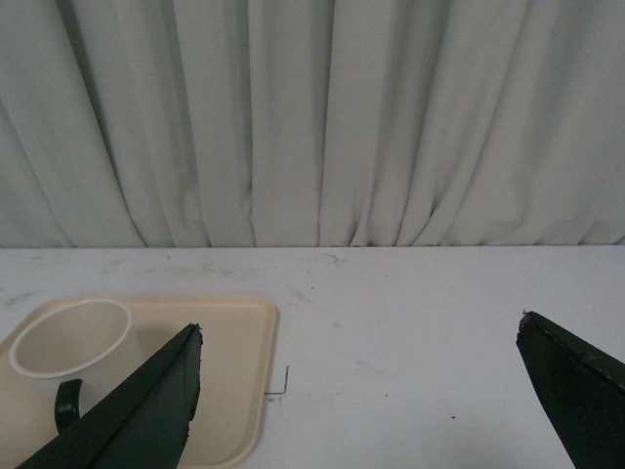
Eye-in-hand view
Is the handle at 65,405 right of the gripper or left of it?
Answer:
The answer is left.
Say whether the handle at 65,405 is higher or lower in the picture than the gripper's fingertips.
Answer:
In the picture, the handle at 65,405 appears lower than the gripper's fingertips.
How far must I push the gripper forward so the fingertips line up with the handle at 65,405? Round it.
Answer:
0.12 metres along the approach axis.
